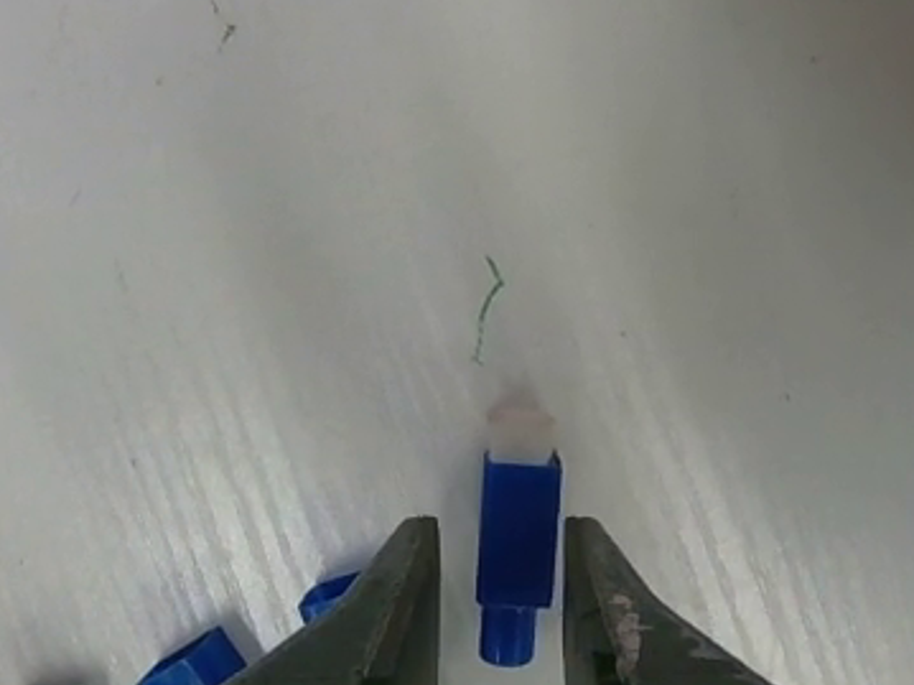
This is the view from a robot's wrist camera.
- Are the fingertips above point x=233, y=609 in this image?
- Yes.
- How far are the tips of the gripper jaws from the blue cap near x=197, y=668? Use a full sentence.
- Measured from the fingertips, the blue cap near x=197, y=668 is 5.3 cm away.
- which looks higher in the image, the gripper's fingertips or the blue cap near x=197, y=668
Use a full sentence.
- In the image, the gripper's fingertips appear higher than the blue cap near x=197, y=668.
